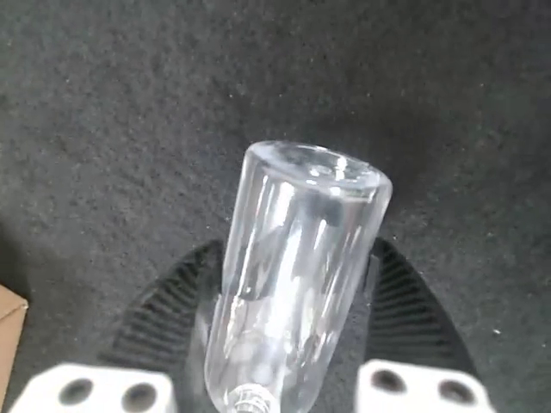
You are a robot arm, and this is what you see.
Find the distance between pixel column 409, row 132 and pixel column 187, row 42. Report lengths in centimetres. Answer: 8.1 centimetres.
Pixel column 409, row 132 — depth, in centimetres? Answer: 12.9 centimetres.
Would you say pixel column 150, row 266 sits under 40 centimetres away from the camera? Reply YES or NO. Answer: YES.
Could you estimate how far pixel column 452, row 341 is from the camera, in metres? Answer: 0.088 metres.
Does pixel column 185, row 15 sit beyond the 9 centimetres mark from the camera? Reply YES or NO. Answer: YES.
